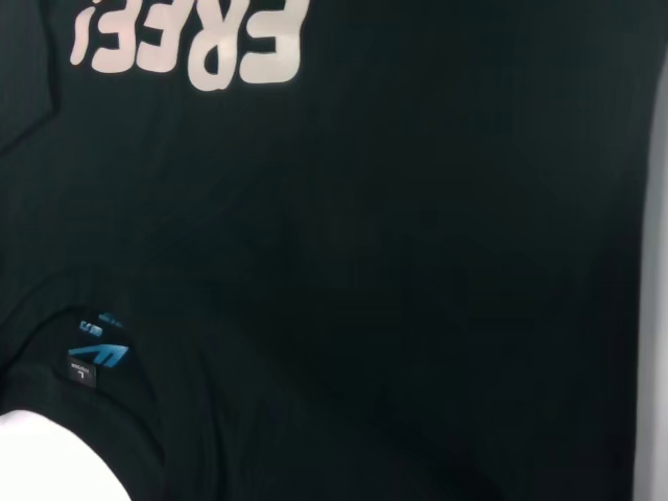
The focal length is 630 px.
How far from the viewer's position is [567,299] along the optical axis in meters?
0.197

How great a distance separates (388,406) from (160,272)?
5.30 inches

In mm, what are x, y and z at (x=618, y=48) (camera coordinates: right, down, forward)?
(88, -64, 201)

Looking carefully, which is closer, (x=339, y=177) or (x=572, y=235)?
(x=572, y=235)

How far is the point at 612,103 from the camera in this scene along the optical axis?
199mm

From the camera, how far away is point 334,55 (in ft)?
0.864

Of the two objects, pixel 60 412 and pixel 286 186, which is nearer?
pixel 286 186

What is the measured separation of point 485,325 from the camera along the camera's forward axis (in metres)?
0.209

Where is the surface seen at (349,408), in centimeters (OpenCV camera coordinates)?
(0.3, 5.7, 23.2)

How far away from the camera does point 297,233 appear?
25.9 cm

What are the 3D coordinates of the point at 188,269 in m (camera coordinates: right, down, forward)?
(-0.069, 0.008, 0.290)

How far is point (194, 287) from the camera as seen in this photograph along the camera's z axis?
11.24 inches

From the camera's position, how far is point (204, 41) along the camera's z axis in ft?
1.013

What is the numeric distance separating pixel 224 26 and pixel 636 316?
0.222m

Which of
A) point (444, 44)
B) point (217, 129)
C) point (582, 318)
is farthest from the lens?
point (217, 129)

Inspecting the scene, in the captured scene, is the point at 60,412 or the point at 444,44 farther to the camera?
the point at 60,412

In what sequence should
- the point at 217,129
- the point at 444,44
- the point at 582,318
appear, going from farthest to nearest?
the point at 217,129 → the point at 444,44 → the point at 582,318

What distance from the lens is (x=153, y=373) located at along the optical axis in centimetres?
29.0

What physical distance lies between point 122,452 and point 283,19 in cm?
20.9

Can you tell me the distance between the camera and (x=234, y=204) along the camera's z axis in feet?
0.921

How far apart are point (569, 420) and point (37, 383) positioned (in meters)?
0.270

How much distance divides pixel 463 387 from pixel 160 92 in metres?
0.213

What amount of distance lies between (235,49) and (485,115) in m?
0.133
